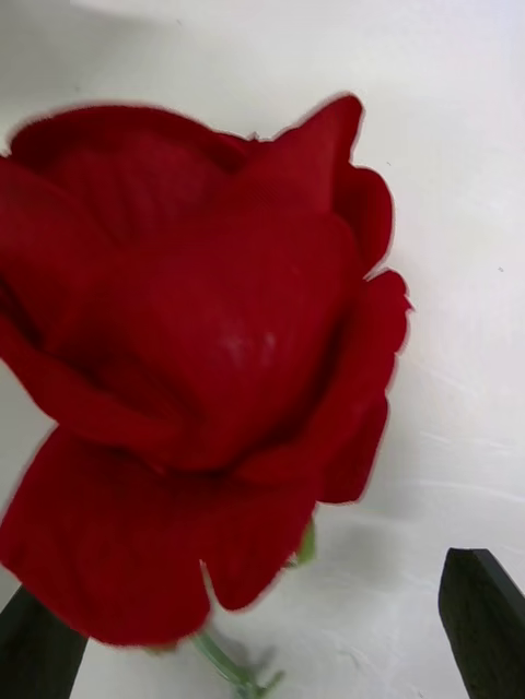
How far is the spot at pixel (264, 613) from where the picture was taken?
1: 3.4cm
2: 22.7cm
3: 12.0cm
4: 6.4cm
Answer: 3
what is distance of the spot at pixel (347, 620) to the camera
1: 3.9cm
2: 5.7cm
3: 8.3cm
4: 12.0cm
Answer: 4
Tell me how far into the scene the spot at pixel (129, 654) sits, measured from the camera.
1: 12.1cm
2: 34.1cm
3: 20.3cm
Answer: 1
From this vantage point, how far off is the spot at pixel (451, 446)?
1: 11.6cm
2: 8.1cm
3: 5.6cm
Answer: 1
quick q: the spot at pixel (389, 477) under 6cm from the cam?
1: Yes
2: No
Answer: 2
